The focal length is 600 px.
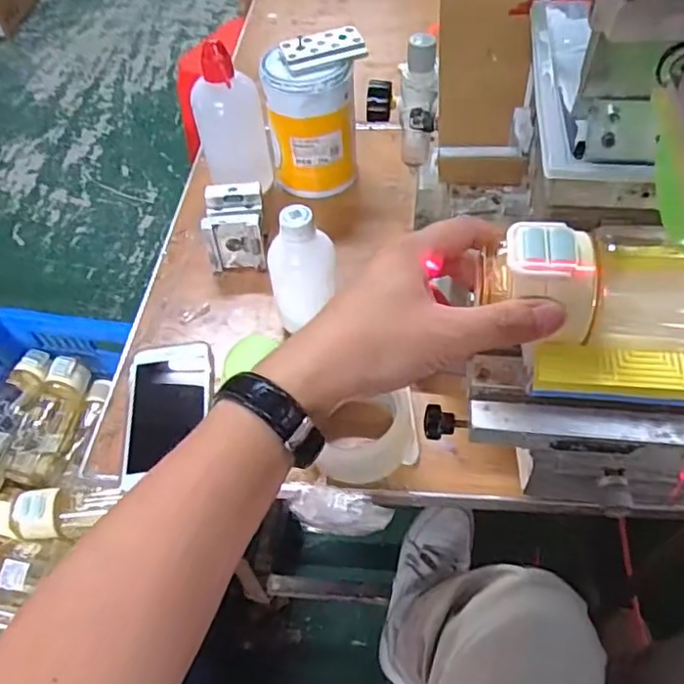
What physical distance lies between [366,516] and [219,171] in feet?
1.51

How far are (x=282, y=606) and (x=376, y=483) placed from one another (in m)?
0.68

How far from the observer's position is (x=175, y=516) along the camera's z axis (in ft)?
0.90

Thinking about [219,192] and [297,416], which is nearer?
[297,416]

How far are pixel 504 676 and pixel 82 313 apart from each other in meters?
1.44

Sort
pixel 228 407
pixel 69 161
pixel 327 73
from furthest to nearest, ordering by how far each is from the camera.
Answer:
1. pixel 69 161
2. pixel 327 73
3. pixel 228 407

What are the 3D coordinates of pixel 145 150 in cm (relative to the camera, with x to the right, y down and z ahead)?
(-66.6, -64.6, 203.3)

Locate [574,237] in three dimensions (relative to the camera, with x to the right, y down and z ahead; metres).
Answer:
(0.126, -0.056, 0.326)

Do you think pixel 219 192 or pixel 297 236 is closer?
pixel 297 236

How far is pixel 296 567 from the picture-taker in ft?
3.70

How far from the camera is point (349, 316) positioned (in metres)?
0.32

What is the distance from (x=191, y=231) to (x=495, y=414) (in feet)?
1.62

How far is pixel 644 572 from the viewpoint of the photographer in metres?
0.94

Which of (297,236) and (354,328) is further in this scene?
(297,236)

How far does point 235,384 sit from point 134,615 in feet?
0.37

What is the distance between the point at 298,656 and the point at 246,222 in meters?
0.81

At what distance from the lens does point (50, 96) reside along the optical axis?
7.562ft

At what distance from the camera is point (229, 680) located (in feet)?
3.33

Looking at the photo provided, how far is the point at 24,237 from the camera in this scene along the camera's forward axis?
1.78 metres

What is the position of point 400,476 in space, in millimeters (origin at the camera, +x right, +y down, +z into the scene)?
(51, 117, 526)

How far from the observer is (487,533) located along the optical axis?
121.7 centimetres

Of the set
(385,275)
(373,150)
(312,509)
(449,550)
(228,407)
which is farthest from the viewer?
(449,550)

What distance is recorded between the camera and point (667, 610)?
951 millimetres
